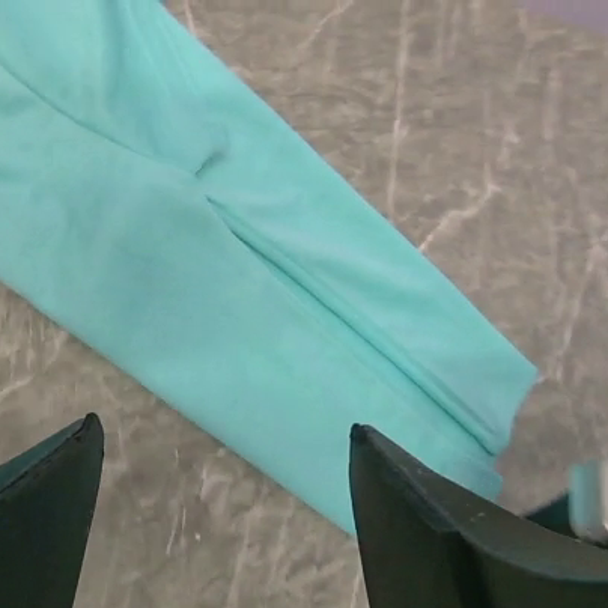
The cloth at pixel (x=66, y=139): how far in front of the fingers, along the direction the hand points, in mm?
253
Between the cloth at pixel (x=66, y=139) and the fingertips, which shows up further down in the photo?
the fingertips
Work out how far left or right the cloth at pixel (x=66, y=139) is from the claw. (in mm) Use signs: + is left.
108
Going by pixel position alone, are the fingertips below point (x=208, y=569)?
no
